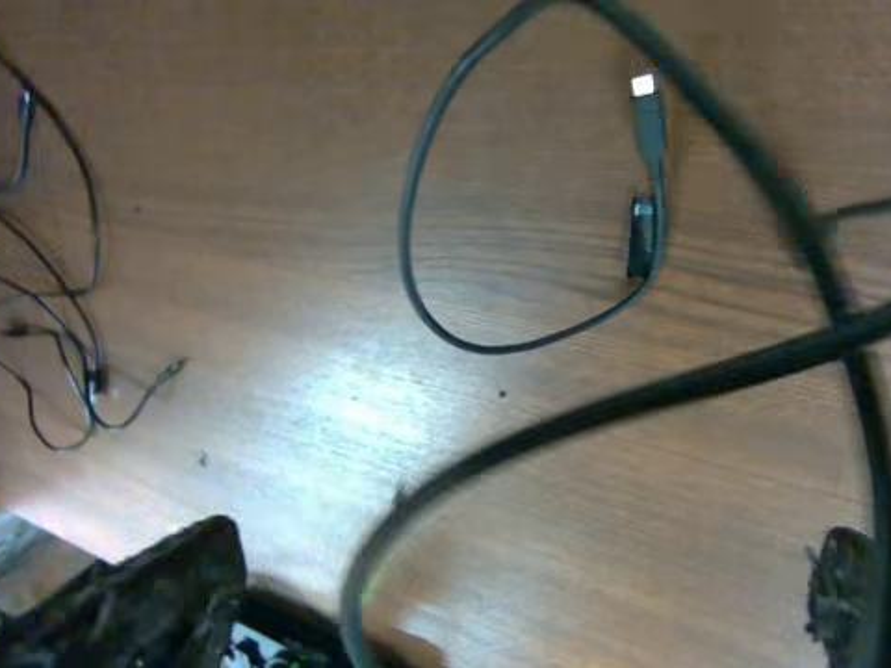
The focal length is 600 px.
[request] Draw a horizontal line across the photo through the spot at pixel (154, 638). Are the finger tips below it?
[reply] no
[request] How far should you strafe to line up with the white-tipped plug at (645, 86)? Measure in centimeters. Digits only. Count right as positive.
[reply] 4.3
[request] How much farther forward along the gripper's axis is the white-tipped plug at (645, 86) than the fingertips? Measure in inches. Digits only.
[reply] 7.4
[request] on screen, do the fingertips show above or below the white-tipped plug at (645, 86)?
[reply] below
